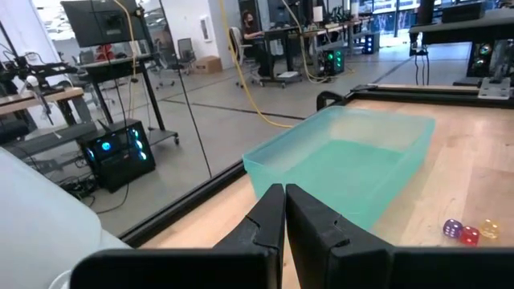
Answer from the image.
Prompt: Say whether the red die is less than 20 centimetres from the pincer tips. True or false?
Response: false

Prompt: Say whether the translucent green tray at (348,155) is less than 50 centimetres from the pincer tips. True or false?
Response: true

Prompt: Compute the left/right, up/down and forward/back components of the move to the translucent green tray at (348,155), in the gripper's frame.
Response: right: 14.7 centimetres, then down: 11.4 centimetres, then forward: 32.9 centimetres

